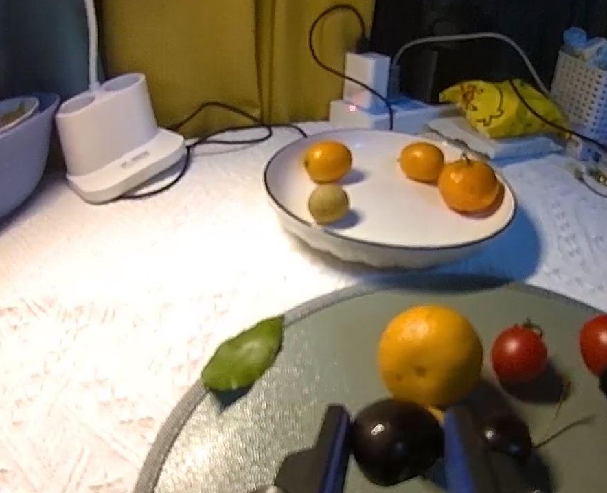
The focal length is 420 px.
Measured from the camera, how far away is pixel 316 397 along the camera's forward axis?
0.573 ft

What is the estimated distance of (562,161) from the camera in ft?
1.333

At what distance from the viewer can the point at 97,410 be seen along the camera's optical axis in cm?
16.8

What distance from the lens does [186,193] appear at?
0.326 meters

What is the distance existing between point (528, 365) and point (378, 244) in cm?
9.9

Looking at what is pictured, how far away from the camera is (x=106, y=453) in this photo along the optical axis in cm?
15.1

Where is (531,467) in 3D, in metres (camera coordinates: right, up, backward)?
(0.093, -0.091, -0.138)

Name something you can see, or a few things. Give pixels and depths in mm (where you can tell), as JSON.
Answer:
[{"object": "small green-brown fruit", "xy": [329, 204], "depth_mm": 266}, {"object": "dark plum", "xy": [397, 450], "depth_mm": 100}, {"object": "white plate", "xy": [487, 230]}, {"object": "yellow bag", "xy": [500, 106], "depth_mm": 378}, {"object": "green leaf", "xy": [246, 362], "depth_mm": 188}, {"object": "white basket", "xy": [600, 93], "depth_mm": 394}]

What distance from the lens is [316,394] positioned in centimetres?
17.5

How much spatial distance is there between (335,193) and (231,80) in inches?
8.65

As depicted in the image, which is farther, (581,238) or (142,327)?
(581,238)

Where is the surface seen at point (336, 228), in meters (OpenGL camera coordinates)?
(0.021, 0.012, -0.273)

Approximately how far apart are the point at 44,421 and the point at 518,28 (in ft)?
2.494

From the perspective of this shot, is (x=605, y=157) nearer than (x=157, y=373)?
No

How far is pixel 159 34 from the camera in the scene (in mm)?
347

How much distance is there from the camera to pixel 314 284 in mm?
239

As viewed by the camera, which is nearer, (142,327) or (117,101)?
(142,327)

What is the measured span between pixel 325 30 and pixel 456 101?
0.535 ft
